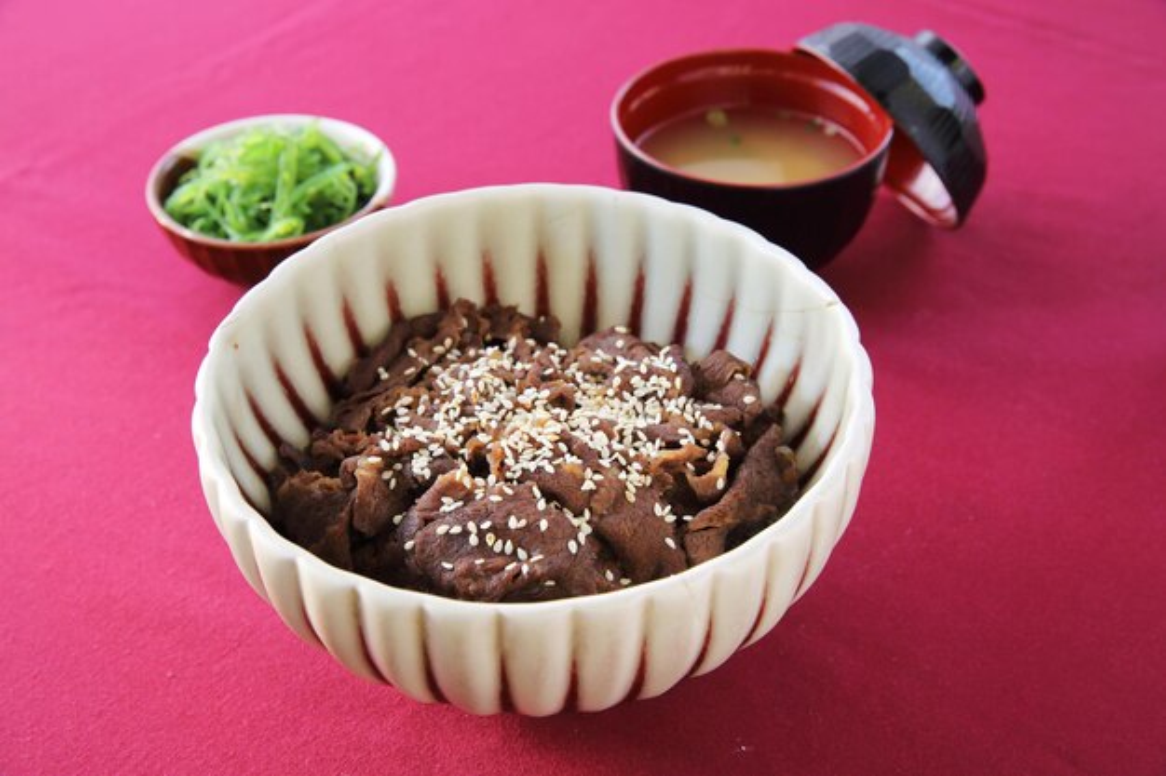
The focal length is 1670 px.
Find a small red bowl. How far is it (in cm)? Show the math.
Pixel: (760, 86)
Opposite edges: (619, 93), (876, 187)
Size in the image = √((876 - 619)² + (187 - 93)²) = 274 px
Real size ≈ 9.6 cm
Distance from the camera = focal length · real size / size in the image = 1670 · 9.6 / 274 = 58.5 cm
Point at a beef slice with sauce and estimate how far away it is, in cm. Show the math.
Pixel: (745, 497)
Opposite edges: (690, 561), (790, 451)
Size in the image = √((790 - 690)² + (561 - 451)²) = 149 px
Real size ≈ 4.0 cm
Distance from the camera = focal length · real size / size in the image = 1670 · 4.0 / 149 = 44.8 cm
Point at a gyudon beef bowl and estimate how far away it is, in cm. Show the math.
Pixel: (535, 441)
Opposite edges: (200, 458), (870, 430)
Size in the image = √((870 - 200)² + (458 - 430)²) = 671 px
Real size ≈ 18.2 cm
Distance from the camera = focal length · real size / size in the image = 1670 · 18.2 / 671 = 45.3 cm
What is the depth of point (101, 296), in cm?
58.9
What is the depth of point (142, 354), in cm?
56.5
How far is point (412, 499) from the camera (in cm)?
44.4
